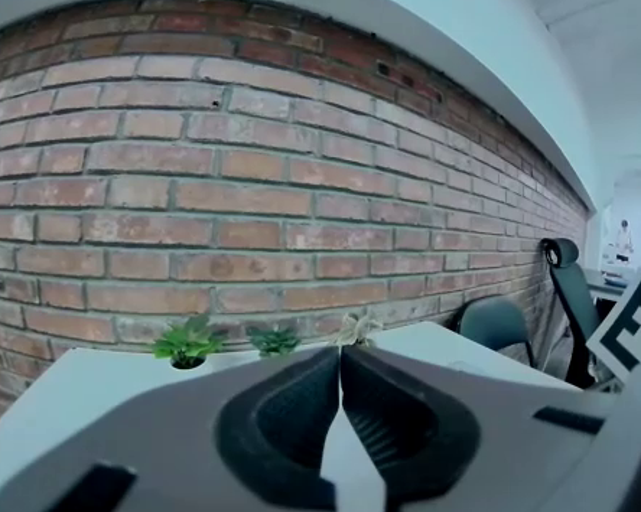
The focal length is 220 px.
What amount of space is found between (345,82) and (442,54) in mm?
258

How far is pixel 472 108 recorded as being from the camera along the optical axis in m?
0.503

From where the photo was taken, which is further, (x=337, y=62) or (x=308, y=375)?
(x=337, y=62)

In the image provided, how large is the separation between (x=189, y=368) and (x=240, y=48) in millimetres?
526

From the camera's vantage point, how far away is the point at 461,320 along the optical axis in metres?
0.508

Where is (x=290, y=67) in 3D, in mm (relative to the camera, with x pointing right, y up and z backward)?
(-62, 356, -328)

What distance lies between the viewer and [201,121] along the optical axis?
11.80 inches

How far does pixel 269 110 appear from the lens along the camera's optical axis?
33.2 centimetres

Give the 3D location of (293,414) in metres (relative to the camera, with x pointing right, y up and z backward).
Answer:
(-0.011, -0.062, -0.075)

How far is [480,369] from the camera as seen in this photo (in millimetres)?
305

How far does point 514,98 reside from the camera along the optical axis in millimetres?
404

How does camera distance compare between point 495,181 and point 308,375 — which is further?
point 495,181

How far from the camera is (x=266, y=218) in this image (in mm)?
360

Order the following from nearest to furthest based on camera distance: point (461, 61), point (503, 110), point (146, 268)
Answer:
point (146, 268), point (461, 61), point (503, 110)

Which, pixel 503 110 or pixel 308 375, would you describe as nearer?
pixel 308 375

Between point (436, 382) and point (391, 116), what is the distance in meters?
0.510

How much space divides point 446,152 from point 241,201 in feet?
1.689

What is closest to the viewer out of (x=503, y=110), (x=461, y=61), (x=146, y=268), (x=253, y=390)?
(x=253, y=390)

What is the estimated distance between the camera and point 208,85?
11.44 inches

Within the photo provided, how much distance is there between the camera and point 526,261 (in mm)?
728

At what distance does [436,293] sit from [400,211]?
249 millimetres

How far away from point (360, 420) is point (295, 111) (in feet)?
1.414

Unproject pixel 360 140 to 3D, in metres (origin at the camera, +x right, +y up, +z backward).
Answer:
(0.078, 0.232, -0.396)
